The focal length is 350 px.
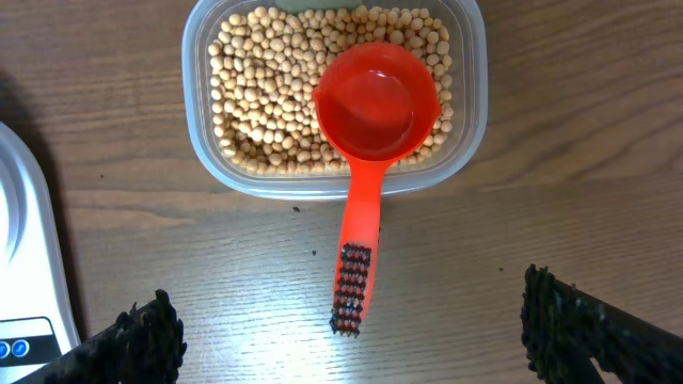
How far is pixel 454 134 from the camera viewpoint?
0.646 ft

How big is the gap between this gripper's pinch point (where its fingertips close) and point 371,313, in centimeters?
18.8

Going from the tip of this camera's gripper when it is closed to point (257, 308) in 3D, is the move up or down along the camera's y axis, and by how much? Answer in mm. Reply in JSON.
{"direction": "down", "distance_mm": 58}

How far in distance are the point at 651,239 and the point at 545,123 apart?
125 millimetres

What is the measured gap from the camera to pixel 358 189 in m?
0.183

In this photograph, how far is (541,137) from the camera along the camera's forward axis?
25.6 cm

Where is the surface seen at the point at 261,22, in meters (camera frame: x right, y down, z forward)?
(-0.043, -0.094, 0.193)

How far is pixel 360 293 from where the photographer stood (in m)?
0.186

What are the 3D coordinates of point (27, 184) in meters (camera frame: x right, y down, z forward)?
(-0.213, -0.004, 0.235)

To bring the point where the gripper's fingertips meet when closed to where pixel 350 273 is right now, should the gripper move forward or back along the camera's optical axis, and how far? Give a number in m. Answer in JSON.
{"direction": "forward", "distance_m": 0.091}

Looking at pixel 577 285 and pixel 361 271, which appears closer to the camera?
pixel 361 271

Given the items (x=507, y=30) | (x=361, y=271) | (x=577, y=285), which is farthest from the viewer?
(x=577, y=285)

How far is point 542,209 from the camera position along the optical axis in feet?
0.860

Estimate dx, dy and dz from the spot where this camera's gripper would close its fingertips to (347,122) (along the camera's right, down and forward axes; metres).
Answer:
(0.005, -0.072, 0.097)

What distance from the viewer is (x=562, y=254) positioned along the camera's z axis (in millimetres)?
266

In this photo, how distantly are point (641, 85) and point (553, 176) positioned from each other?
9.0cm

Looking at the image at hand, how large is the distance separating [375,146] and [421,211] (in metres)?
0.092

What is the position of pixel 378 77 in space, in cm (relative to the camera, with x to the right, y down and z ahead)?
(2.2, -6.3, 19.2)

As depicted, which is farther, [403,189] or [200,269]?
[200,269]

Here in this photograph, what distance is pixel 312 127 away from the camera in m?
0.212

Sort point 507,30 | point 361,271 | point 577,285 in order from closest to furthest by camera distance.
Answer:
point 361,271 < point 507,30 < point 577,285

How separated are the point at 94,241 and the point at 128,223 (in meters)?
0.031

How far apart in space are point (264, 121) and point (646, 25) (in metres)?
0.279

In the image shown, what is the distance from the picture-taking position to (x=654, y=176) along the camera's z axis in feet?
0.850

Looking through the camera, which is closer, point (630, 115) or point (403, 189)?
point (403, 189)

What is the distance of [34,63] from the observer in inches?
9.78

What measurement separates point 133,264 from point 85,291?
45 millimetres
